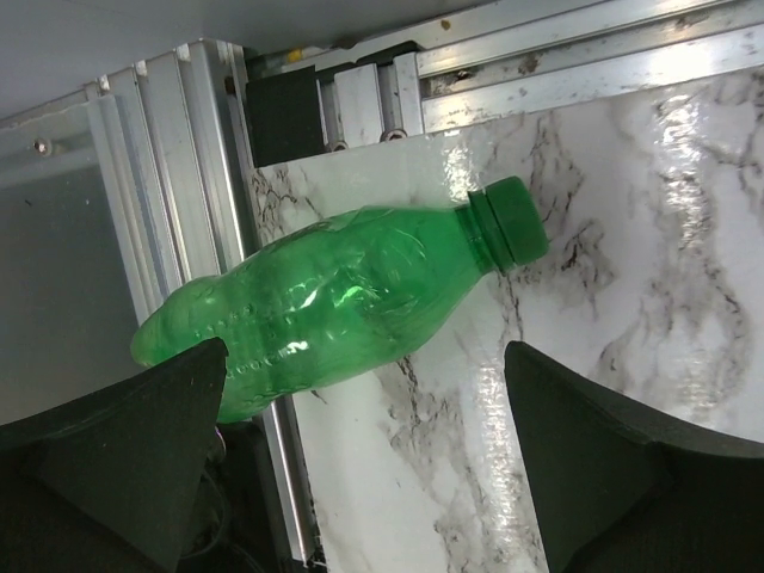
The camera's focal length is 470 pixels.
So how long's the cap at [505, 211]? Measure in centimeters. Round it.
approx. 3 cm

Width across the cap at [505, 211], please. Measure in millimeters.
approx. 19 mm

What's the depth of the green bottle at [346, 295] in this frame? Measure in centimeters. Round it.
approx. 15 cm

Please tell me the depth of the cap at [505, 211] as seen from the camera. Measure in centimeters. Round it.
approx. 15 cm

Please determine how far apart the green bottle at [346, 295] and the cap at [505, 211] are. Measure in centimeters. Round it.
approx. 6 cm

